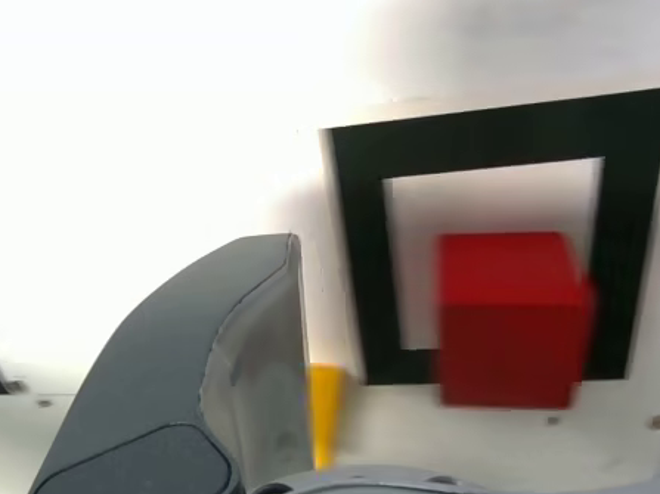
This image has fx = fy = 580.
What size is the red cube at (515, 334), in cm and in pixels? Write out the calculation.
Real span ≈ 5.4 cm
Edge pixels: (515, 233), (515, 406)
Span in the image = 406 - 233 = 173 px
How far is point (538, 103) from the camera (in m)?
0.16
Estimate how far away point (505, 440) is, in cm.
23.9
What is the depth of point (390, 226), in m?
0.19
